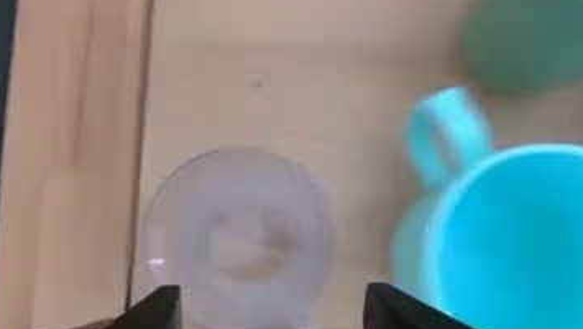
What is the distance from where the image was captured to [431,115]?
0.222 m

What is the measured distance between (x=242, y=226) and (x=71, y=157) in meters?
0.134

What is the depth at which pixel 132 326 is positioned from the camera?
79 mm

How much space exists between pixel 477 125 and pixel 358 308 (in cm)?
11.5

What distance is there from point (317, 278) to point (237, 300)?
0.044m

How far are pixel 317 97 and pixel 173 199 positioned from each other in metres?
0.096

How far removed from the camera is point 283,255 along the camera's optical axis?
278 millimetres

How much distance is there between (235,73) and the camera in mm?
298

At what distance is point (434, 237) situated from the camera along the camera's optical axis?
0.195 m

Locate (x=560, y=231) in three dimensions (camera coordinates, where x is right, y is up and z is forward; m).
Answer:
(0.117, -0.030, 0.248)

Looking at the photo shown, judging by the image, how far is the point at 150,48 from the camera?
30.0 centimetres

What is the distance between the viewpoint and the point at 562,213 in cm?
23.9

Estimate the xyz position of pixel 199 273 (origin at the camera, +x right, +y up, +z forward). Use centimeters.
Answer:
(-4.9, -5.8, 27.6)

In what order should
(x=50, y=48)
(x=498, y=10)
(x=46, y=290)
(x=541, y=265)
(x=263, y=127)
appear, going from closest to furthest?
(x=498, y=10), (x=541, y=265), (x=263, y=127), (x=46, y=290), (x=50, y=48)

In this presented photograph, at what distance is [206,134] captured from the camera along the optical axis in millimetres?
292

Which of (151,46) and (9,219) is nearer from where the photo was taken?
(151,46)

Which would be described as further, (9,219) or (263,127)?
(9,219)

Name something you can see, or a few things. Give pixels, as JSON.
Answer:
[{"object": "small clear cup", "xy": [235, 237]}]
